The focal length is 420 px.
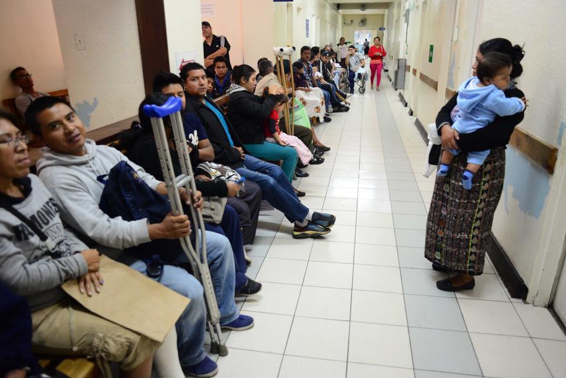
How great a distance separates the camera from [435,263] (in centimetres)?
271

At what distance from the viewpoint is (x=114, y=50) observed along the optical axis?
329 cm

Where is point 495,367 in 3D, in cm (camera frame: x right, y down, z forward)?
(106, 88, 206)

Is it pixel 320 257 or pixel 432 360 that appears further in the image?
pixel 320 257

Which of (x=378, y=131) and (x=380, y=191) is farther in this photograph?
(x=378, y=131)

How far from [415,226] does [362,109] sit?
634 centimetres

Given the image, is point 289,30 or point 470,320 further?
point 289,30

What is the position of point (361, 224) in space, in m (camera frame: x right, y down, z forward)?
(0.70, 0.31, 3.68)

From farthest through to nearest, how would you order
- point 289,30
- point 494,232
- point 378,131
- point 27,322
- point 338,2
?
1. point 338,2
2. point 289,30
3. point 378,131
4. point 494,232
5. point 27,322

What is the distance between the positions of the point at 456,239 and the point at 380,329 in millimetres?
737

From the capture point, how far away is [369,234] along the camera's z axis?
349 centimetres

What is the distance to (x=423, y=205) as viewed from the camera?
13.3 feet

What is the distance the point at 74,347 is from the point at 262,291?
4.50 feet

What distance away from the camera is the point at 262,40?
703 centimetres

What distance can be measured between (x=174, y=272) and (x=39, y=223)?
618 millimetres

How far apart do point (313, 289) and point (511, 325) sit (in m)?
1.17

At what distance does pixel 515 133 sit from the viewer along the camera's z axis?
2.77 meters

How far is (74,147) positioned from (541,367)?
95.7 inches

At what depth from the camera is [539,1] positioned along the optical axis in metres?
2.47

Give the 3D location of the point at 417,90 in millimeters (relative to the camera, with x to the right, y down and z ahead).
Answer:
(2648, -1923, 8142)

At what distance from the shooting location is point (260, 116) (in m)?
3.71

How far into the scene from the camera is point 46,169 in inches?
69.4

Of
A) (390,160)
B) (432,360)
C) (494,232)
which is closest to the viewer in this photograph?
(432,360)
